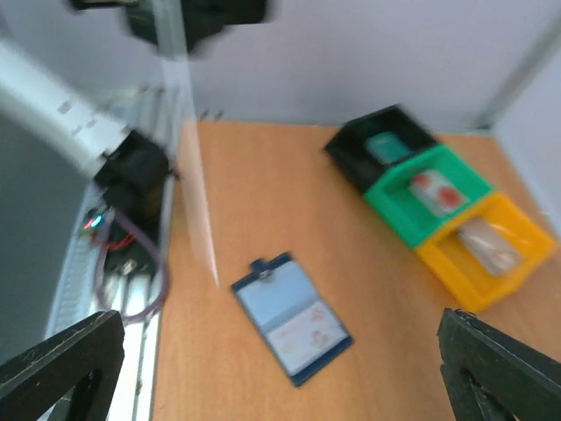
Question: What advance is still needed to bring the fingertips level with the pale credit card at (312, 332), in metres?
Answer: 0.270 metres

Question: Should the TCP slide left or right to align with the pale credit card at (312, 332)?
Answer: right

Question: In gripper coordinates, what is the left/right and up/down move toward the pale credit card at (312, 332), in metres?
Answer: right 0.043 metres, down 0.278 metres

